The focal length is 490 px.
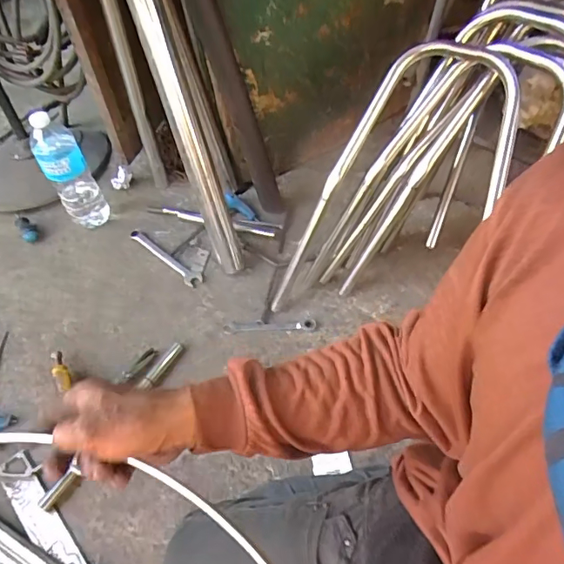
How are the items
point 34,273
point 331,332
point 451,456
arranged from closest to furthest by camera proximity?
point 451,456 < point 331,332 < point 34,273

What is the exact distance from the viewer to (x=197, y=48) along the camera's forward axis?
0.840 meters

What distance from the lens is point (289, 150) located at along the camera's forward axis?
113.8 cm

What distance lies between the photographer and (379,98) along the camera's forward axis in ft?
2.473

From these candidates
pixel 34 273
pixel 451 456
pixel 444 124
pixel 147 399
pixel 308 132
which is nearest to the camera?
pixel 147 399

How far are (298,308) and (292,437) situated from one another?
531 mm

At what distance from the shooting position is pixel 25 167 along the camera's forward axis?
1103 mm

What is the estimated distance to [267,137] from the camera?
42.21 inches

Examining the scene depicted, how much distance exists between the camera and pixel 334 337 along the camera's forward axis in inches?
34.40

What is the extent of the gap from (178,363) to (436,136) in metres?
0.563

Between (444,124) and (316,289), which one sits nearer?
(444,124)

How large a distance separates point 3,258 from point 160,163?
0.376 metres

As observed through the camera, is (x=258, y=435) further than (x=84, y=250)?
No

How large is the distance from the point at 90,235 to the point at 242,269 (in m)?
0.342

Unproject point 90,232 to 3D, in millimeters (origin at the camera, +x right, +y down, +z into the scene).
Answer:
(-402, -103, 1033)

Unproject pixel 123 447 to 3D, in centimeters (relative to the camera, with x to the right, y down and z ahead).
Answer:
(-11.5, 12.0, 35.7)

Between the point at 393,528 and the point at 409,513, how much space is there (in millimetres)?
20

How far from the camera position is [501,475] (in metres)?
0.253

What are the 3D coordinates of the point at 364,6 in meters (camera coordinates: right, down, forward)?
(0.173, -0.580, 1.035)

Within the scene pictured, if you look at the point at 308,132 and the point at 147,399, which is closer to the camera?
the point at 147,399

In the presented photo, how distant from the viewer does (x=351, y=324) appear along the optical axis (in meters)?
0.889

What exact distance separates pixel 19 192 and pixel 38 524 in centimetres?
70.8

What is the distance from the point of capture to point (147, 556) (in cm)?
67.7
